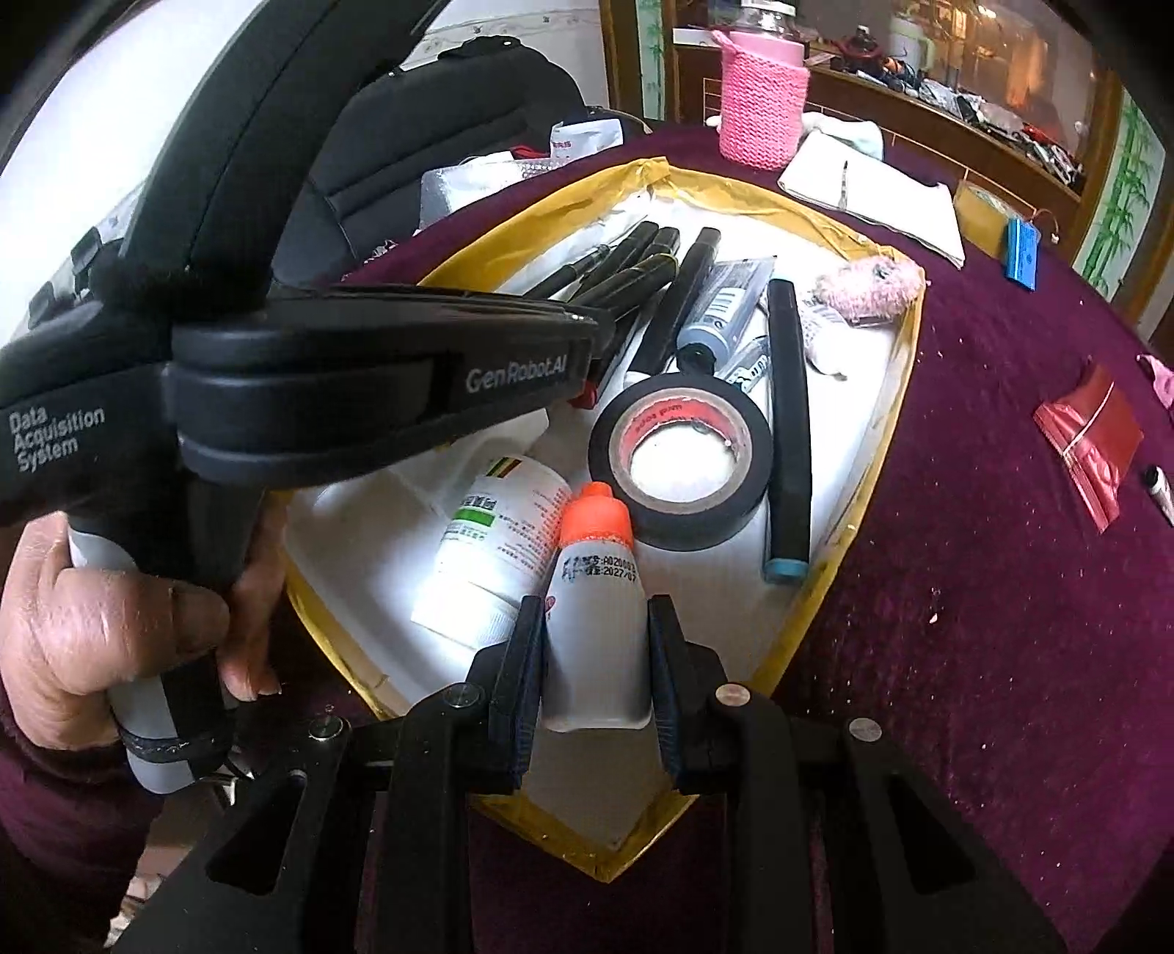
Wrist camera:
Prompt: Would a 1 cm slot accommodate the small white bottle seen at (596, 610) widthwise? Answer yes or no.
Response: No

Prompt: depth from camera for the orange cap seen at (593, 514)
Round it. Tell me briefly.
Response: In this image, the depth of the orange cap seen at (593, 514) is roughly 13 cm.

